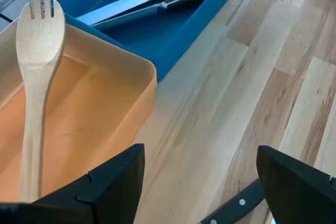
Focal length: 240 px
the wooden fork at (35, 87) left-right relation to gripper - Left
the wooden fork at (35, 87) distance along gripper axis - 6.0 in
